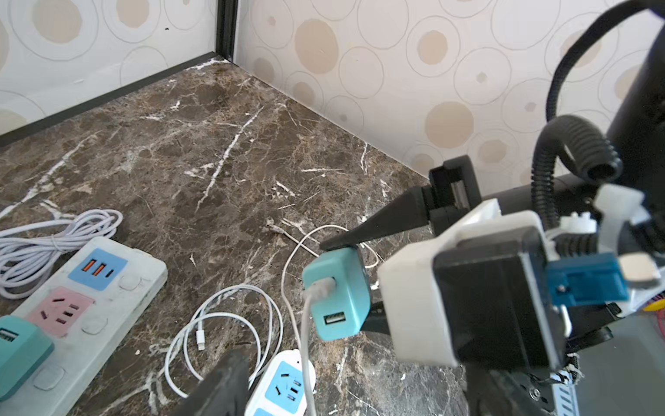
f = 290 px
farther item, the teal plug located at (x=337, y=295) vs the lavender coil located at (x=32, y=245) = The lavender coil.
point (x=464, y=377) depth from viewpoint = 38.8cm.
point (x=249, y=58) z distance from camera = 72.3cm.
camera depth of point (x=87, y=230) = 33.6cm.
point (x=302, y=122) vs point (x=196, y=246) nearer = Point (x=196, y=246).
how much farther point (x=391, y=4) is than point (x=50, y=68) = 10.1cm.
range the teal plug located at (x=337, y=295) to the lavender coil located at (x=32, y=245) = 34.3cm.
